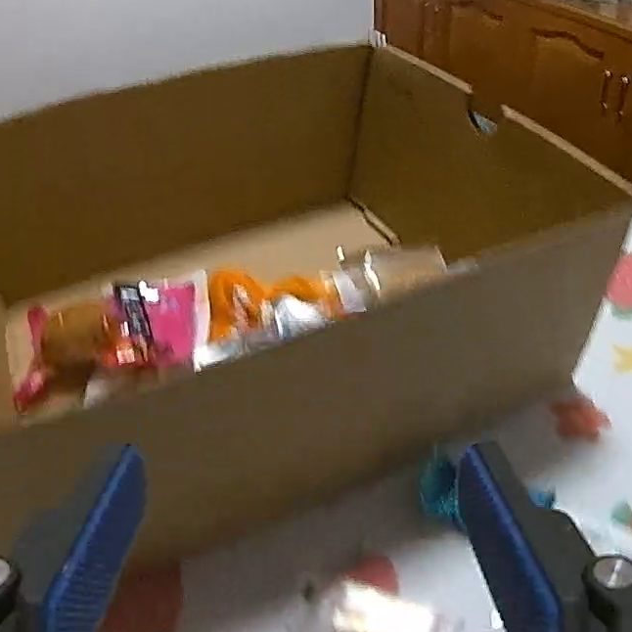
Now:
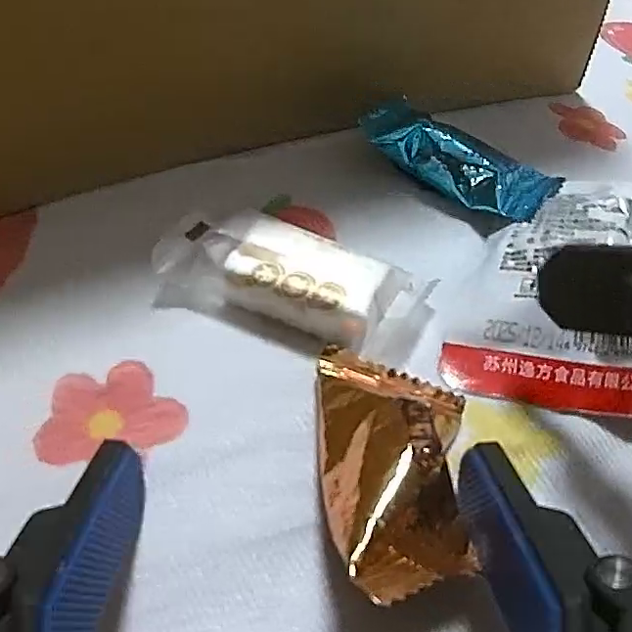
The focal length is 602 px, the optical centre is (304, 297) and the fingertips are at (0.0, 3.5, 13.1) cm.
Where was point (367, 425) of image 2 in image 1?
out of view
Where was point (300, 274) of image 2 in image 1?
[381, 627]
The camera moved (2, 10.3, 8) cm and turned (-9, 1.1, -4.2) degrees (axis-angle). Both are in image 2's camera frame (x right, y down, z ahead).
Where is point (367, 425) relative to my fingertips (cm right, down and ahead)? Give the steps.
Same point in image 1: out of view, so can't triangulate
Depth: about 11.6 cm
Right of the camera = (x - centre x) * depth / focal length = (367 - 304) * 11.6 / 602 = 1.2 cm
Down from the camera = (y - centre y) * depth / focal length = (425 - 297) * 11.6 / 602 = 2.5 cm
From the fingertips = (right, down, depth) - fingertips = (1.2, 2.5, 11.6) - (0.0, 3.5, 13.1) = (1.2, -1.0, -1.5) cm
Would the fingertips close on that exact spot? maybe
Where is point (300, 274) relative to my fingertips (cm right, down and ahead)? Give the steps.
Same point in image 1: (381, 627)
Lens distortion: too large to triangulate
Depth: about 14.8 cm
Right of the camera = (x - centre x) * depth / focal length = (300 - 304) * 14.8 / 602 = -0.1 cm
Down from the camera = (y - centre y) * depth / focal length = (274 - 297) * 14.8 / 602 = -0.6 cm
From the fingertips = (right, down, depth) - fingertips = (-0.1, -0.6, 14.8) - (0.0, 3.5, 13.1) = (-0.1, -4.1, 1.7) cm
Would the fingertips close on that exact spot? no
